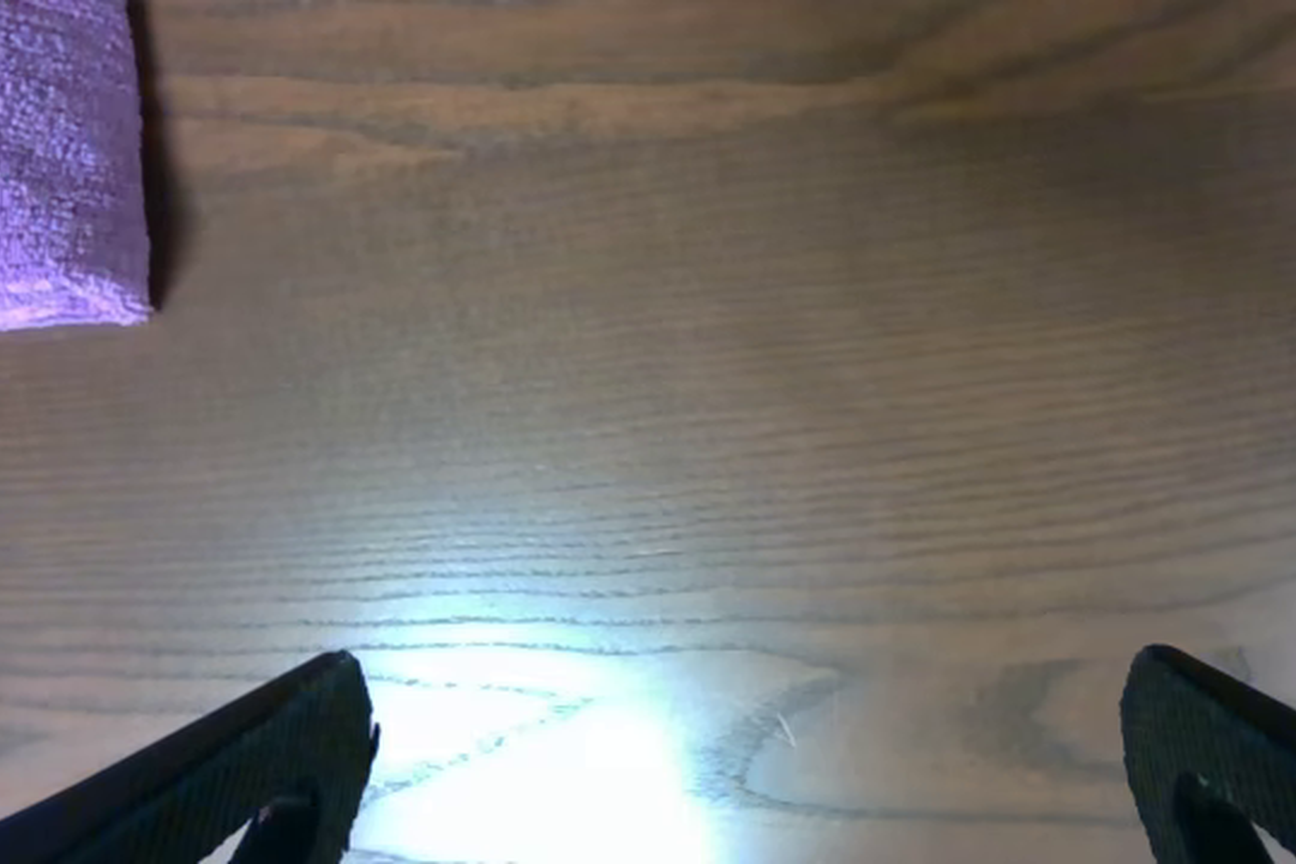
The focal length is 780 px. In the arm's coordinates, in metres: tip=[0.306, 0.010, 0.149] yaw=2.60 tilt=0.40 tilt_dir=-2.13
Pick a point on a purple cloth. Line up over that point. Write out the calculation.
Purple cloth: at (58, 226)
Spot straight below the gripper: (732, 519)
Offset right in the image ~ -0.192 m
Offset up in the image ~ 0.088 m
Image right, in the arm's axes = (cos(yaw), sin(yaw)) = (cos(2.60), sin(2.60)) = (-0.857, 0.516)
Image up, in the arm's axes = (-sin(yaw), cos(yaw)) = (-0.516, -0.857)
Move = offset right * image right + offset up * image up = -0.192 * (-0.857, 0.516) + 0.088 * (-0.516, -0.857) = (0.119, -0.174) m
Goal = tip + move = (0.306, 0.010) + (0.119, -0.174) = (0.425, -0.164) m
Length of the move = sqrt(0.119**2 + (-0.174)**2) = 0.211 m
Lined up already (within 0.02 m)? 0.211 >= 0.02, so no
